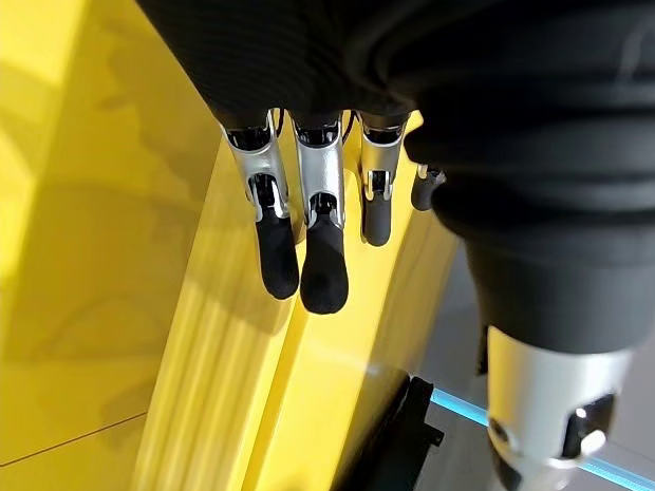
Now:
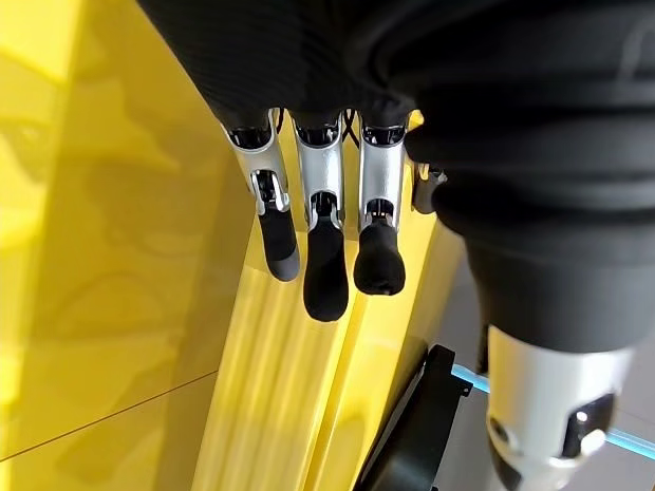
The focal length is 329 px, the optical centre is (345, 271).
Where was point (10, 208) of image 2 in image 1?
out of view
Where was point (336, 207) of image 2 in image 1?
moved
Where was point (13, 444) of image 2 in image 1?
out of view
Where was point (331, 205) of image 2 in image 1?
moved
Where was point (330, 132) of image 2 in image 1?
on the gripper
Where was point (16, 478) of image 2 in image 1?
out of view
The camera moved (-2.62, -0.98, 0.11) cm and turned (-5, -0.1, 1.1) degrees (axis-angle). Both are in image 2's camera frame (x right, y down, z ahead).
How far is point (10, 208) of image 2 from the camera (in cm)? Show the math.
Same point in image 1: out of view, so can't triangulate
Estimated depth: about 23.1 cm
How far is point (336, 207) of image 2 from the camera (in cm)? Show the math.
Same point in image 1: it moved, so can't triangulate
Estimated depth: about 12.9 cm
